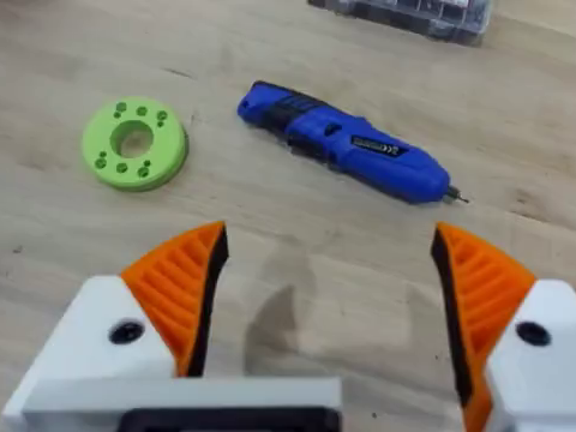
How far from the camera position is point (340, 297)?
0.32 meters

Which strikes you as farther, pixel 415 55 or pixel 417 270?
pixel 415 55

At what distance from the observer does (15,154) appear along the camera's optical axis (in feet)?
1.14

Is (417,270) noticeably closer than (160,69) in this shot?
Yes

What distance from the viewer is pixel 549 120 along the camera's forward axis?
0.35 metres

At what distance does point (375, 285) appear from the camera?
31.6cm

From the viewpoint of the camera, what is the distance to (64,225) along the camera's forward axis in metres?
0.33

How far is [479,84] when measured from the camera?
35.8 cm

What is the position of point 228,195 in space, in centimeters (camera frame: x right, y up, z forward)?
(-4.4, 1.6, 33.4)

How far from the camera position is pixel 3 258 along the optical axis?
12.96 inches

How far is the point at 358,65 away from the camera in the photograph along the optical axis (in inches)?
14.30

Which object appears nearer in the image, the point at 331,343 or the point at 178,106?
the point at 331,343

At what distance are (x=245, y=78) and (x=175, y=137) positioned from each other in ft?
0.26

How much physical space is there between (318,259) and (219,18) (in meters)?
0.22

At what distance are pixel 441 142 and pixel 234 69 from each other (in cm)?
17.9

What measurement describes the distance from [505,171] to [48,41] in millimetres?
385

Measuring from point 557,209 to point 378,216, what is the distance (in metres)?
0.14

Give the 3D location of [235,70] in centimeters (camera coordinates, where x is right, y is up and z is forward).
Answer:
(-4.3, 12.0, 36.3)

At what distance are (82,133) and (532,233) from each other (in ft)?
1.17

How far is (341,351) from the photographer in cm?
30.8

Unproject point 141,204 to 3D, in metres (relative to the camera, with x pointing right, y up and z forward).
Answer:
(-0.109, 0.009, 0.336)
